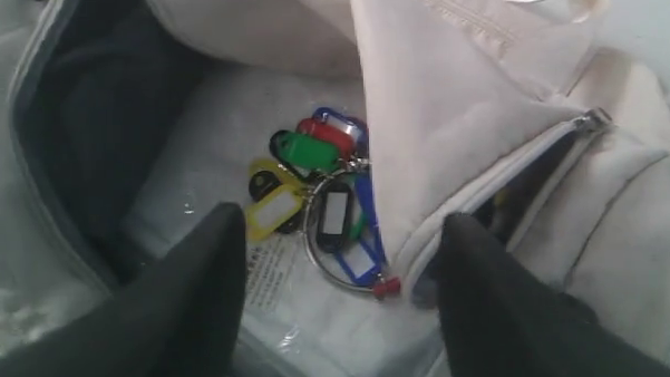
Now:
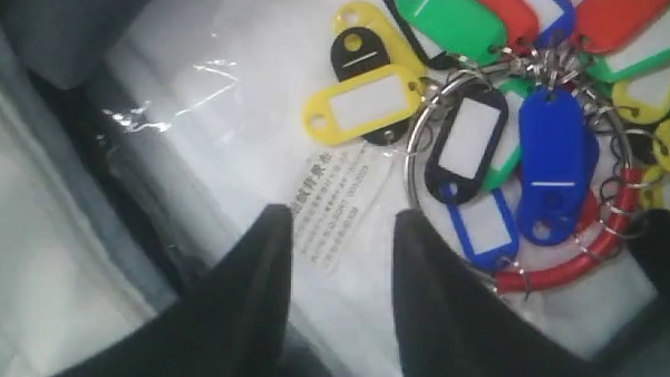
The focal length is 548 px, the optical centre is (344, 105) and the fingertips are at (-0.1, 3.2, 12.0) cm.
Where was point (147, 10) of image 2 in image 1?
[145, 196]
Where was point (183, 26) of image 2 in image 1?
[165, 199]
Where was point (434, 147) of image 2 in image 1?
[318, 223]
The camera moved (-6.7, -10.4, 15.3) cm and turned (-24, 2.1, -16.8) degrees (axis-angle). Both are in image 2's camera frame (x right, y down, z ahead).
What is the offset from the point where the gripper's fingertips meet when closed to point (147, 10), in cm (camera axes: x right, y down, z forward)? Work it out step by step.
In image 1: (145, 196)
Lens distortion: small
Corrected for the turn = (145, 196) rotated by (24, -2.1, 16.8) degrees = (129, -104)
Shift in y = -104 - 10 = -114 px
Pixels from centre = -104 - 105 = -209 px
Depth = (focal length × move down - pixels from centre × move ahead) / shift = (548 × (-10.4) - (-209) × 15.3) / (-114) = (-5699.2 - (-3197.7)) / (-114) = -2501.5 / (-114) = 21.9 cm
Right of the camera = (x - centre x) × depth / focal length = (147 - 344) × 21.9 / 548 = -7.9 cm
Down from the camera = (y - centre y) × depth / focal length = (10 - 105) × 21.9 / 548 = -3.8 cm
From the fingertips = (right, down, depth) - fingertips = (-7.9, -3.8, 21.9) - (-0.1, 3.2, 12.0) = (-7.8, -7.0, 9.9) cm
Between the fingers? no
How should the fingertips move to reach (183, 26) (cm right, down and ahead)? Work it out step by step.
In image 1: (165, 199)
Lens distortion: small
Corrected for the turn = (165, 199) rotated by (24, -2.1, 16.8) degrees = (150, -94)
Shift in y = -94 - 26 = -120 px
Pixels from centre = -94 - 105 = -199 px
Depth = (focal length × move down - pixels from centre × move ahead) / shift = (548 × (-10.4) - (-199) × 15.3) / (-120) = (-5699.2 - (-3044.7)) / (-120) = -2654.5 / (-120) = 22.1 cm
Right of the camera = (x - centre x) × depth / focal length = (183 - 344) × 22.1 / 548 = -6.5 cm
Down from the camera = (y - centre y) × depth / focal length = (26 - 105) × 22.1 / 548 = -3.2 cm
From the fingertips = (right, down, depth) - fingertips = (-6.5, -3.2, 22.1) - (-0.1, 3.2, 12.0) = (-6.4, -6.4, 10.1) cm
Between the fingers? no
